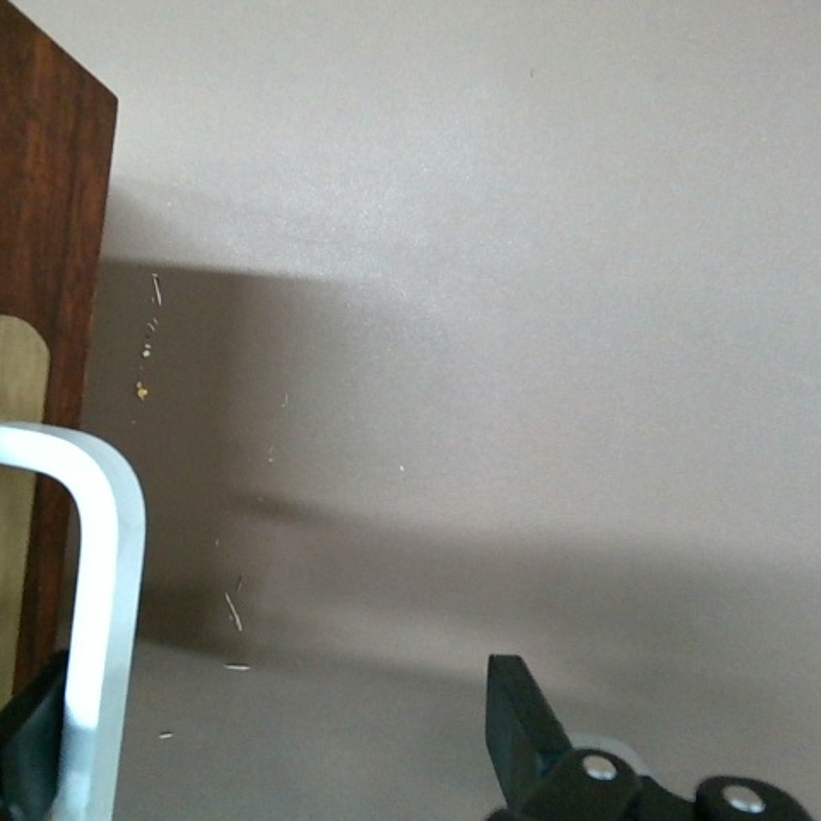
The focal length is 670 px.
Q: the white handle at (105, 584) less than 100mm from the end effector fingertips
(Y/N)
A: Y.
